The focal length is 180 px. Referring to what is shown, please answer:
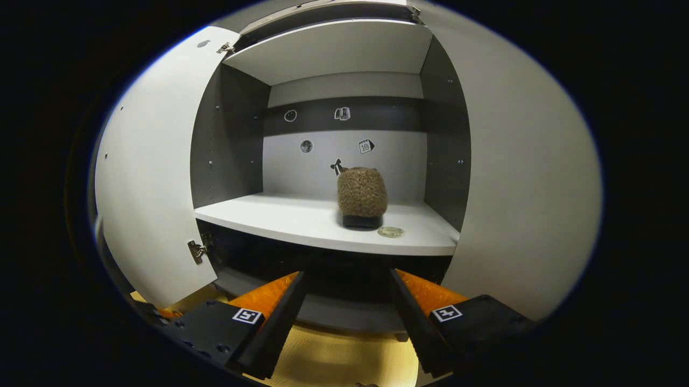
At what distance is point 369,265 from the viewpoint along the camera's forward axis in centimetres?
42.8

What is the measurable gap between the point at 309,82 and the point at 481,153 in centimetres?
54.5

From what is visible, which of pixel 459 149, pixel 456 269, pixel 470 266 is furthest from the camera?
pixel 459 149

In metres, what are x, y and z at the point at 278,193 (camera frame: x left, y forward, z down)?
(0.213, 0.515, -0.017)

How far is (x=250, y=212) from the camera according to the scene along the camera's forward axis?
297 millimetres

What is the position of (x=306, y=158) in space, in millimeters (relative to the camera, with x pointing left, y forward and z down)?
(116, 480, -131)

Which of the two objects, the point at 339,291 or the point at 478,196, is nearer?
the point at 478,196

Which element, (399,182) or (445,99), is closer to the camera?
(445,99)

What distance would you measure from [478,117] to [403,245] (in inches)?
7.09

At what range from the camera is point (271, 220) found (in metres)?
0.258

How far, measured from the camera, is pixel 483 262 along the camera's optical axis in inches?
4.13

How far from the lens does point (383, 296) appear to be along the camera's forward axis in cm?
29.9

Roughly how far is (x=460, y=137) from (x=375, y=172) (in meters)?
0.150

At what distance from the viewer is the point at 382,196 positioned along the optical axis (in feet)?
0.736

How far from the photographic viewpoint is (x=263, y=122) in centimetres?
47.6

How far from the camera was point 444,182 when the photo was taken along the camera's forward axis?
0.930 feet

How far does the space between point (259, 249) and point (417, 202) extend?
1.649ft

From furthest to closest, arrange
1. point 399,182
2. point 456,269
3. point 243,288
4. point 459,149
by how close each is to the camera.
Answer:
1. point 399,182
2. point 243,288
3. point 459,149
4. point 456,269

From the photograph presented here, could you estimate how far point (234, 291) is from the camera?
0.892ft

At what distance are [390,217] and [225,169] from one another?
412 mm

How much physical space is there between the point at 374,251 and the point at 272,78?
25.00 inches

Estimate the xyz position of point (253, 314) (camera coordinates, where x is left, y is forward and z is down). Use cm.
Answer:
(5.1, 6.3, 7.2)

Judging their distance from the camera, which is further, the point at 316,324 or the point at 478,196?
the point at 316,324
